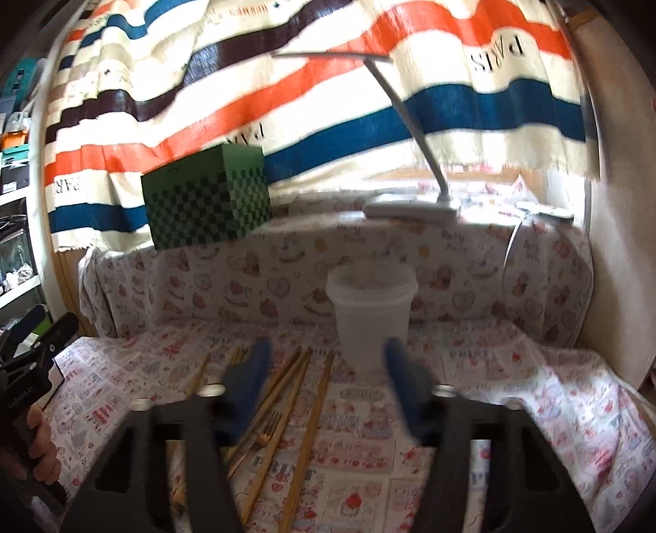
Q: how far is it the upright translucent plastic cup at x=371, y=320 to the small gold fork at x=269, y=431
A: 14.2 cm.
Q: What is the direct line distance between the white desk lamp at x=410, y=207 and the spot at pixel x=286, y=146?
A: 24.7 cm.
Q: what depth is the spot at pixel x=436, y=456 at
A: 4.9 cm.
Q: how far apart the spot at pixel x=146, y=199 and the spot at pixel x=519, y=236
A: 54.7 cm.
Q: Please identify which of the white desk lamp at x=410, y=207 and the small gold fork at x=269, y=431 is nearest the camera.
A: The small gold fork.
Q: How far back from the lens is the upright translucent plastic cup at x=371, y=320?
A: 23.1 cm.
